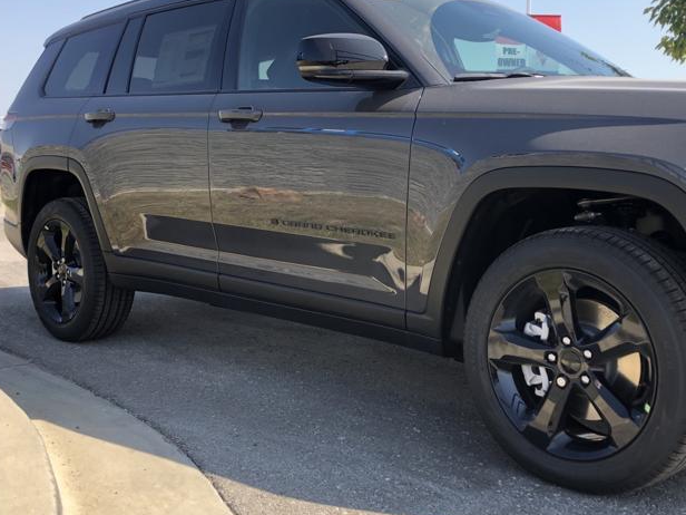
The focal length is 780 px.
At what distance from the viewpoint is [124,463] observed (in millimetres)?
2916

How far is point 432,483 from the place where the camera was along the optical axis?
107 inches

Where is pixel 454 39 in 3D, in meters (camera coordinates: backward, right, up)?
(-3.24, 0.46, 0.90)

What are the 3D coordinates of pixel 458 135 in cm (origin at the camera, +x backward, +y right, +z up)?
(-273, 40, 43)

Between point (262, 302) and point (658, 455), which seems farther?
point (262, 302)

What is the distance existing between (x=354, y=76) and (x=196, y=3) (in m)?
1.50

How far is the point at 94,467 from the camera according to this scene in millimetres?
2891

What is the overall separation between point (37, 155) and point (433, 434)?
296 cm

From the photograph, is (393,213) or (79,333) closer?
(393,213)

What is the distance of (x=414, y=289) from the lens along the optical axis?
2.91 metres

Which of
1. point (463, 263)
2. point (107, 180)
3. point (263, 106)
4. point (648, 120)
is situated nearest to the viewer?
point (648, 120)

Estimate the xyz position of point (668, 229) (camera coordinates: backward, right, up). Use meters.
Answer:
(-2.58, 1.07, 0.09)

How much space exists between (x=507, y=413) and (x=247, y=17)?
2.19 m

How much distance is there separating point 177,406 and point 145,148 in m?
1.32

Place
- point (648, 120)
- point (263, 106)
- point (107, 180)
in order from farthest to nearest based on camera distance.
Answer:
point (107, 180), point (263, 106), point (648, 120)

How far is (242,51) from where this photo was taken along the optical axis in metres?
3.68

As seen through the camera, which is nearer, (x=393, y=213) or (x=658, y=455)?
(x=658, y=455)

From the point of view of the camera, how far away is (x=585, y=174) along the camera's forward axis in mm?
2409

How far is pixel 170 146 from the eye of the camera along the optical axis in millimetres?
3838

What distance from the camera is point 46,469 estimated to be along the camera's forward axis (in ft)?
8.79

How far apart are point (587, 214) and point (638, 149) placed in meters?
0.46

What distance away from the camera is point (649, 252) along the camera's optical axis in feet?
7.77

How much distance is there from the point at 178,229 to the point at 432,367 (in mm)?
1475
